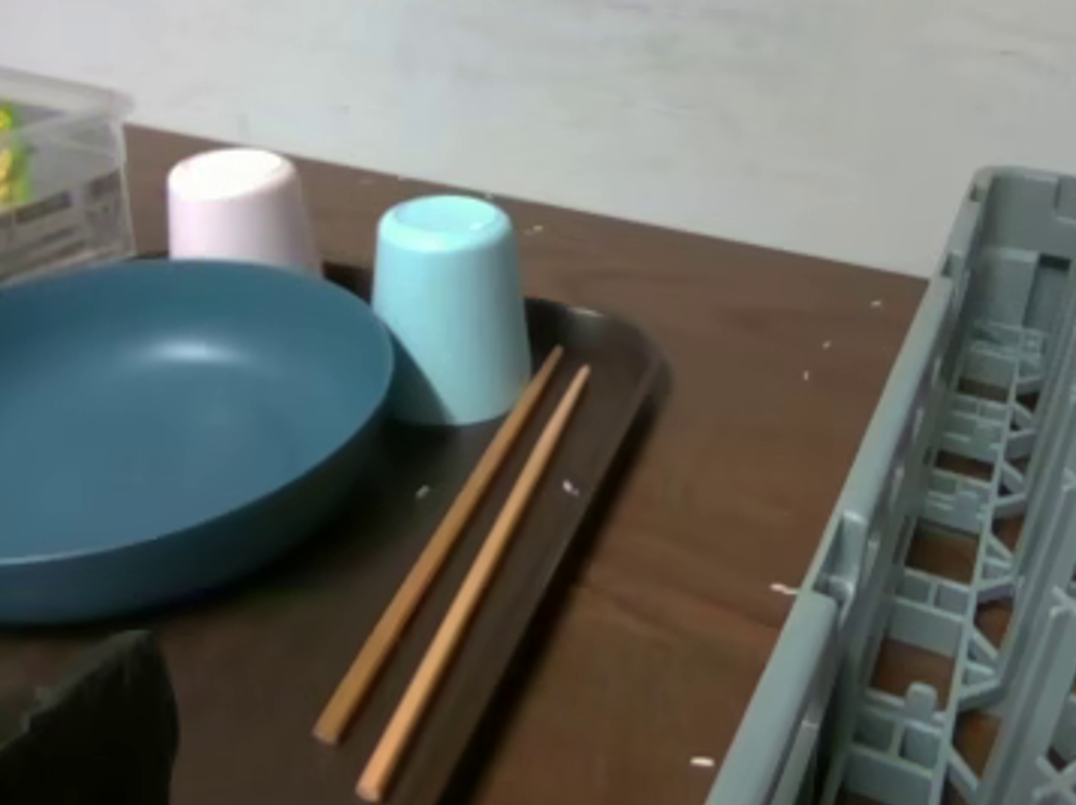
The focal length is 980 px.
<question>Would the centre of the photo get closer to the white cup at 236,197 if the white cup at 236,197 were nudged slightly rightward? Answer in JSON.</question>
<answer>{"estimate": "yes"}</answer>
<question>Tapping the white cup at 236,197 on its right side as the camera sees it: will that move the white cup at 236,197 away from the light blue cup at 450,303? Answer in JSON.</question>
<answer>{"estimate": "yes"}</answer>
